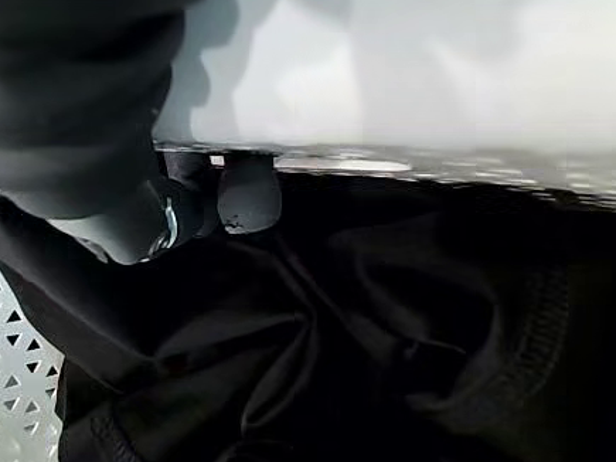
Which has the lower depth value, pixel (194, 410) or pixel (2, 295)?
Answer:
Pixel (194, 410)
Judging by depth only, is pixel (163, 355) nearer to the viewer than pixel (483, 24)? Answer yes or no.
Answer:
No
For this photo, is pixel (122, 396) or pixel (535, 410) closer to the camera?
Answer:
Pixel (535, 410)
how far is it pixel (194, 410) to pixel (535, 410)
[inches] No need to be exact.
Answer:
4 inches
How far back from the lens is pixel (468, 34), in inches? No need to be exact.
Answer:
2 inches
